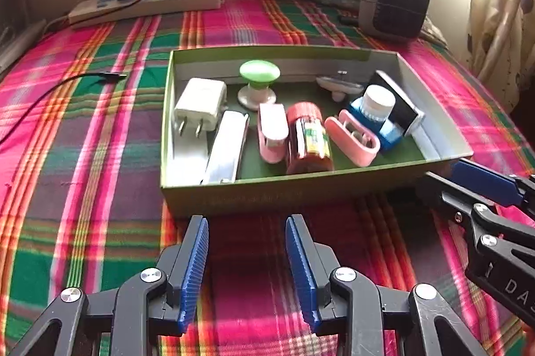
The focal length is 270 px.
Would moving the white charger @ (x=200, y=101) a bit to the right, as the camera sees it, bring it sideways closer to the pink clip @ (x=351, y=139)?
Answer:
yes
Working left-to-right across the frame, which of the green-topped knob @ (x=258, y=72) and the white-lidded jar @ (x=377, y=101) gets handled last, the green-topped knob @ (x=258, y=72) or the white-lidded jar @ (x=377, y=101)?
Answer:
the white-lidded jar
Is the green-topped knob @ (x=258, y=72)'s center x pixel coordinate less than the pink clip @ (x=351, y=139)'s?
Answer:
yes
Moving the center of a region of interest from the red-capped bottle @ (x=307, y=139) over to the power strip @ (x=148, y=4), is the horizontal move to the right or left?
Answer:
left
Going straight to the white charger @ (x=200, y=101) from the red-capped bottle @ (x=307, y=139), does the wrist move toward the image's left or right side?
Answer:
left
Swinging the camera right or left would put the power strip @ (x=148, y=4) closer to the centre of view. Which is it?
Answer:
left
